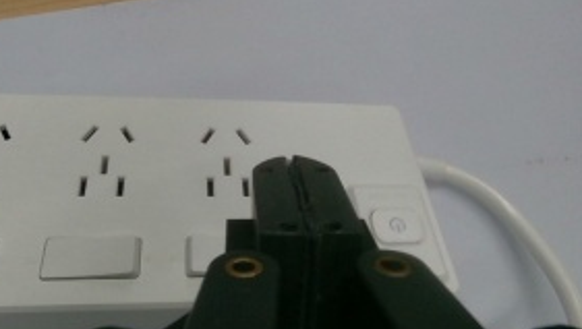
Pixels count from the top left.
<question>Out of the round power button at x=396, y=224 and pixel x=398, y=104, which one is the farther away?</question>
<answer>pixel x=398, y=104</answer>
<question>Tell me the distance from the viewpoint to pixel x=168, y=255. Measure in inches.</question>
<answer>approximately 5.5 inches</answer>
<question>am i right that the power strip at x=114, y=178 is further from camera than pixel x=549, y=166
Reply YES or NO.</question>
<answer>NO</answer>
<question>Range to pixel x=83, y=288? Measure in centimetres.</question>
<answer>approximately 12.8 centimetres</answer>
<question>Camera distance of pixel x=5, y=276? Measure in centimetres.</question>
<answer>approximately 12.5 centimetres</answer>
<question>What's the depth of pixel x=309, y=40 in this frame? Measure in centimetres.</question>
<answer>approximately 25.9 centimetres</answer>
